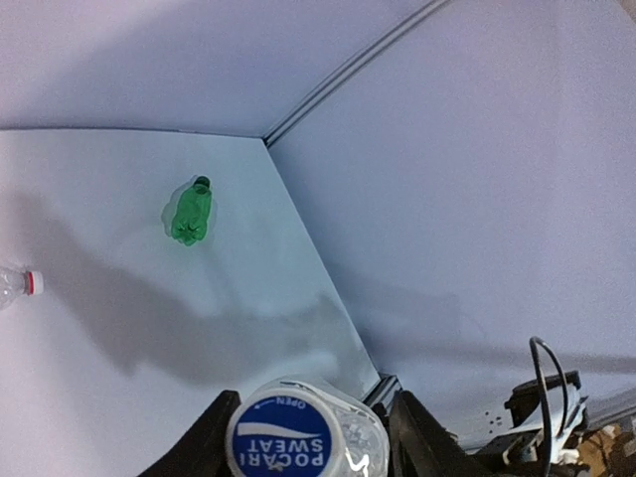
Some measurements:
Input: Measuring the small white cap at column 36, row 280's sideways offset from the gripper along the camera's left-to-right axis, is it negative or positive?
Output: Negative
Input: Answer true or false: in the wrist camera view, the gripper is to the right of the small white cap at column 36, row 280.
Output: True
